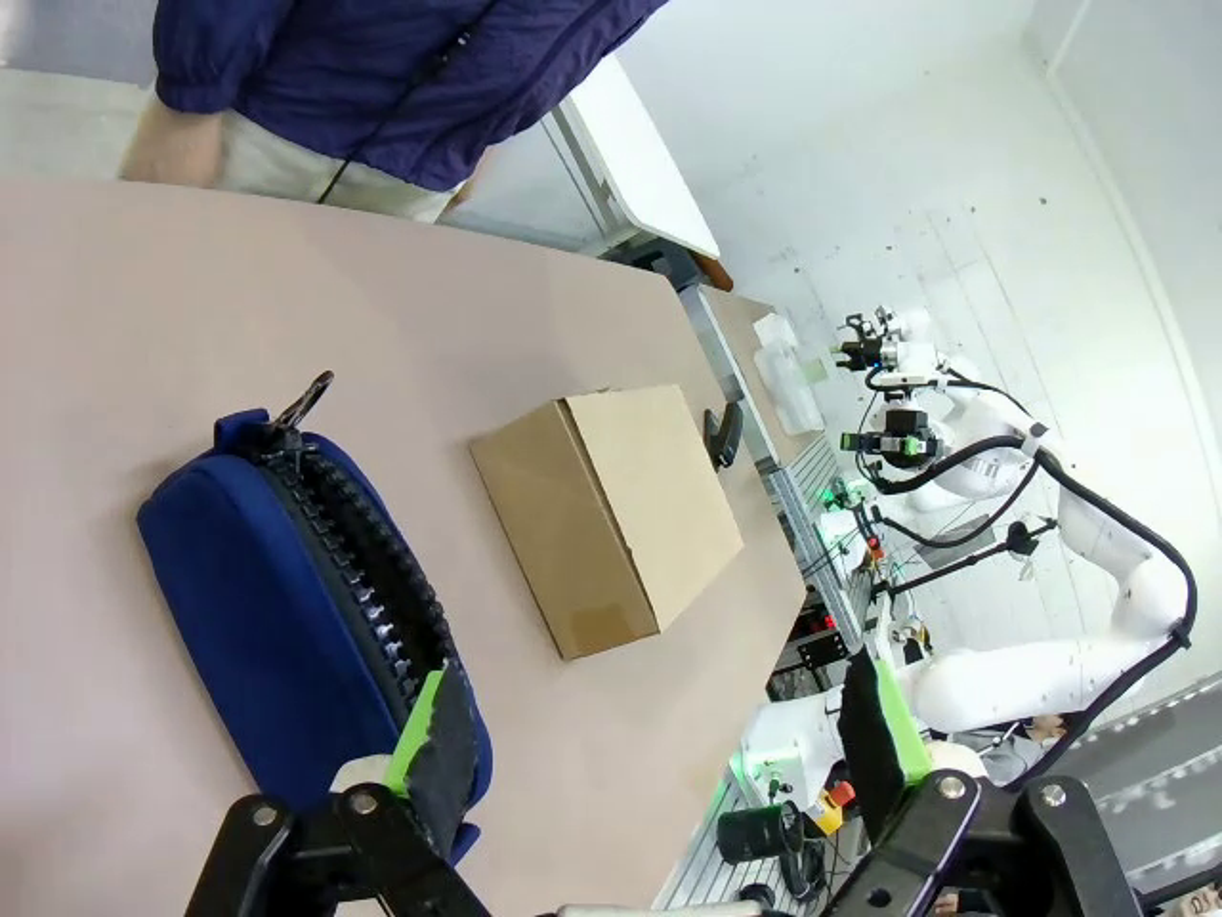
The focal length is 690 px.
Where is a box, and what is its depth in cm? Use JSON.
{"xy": [600, 482], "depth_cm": 48.1}
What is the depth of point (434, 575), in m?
0.44
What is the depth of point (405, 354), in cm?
50.1
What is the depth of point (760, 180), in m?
3.30
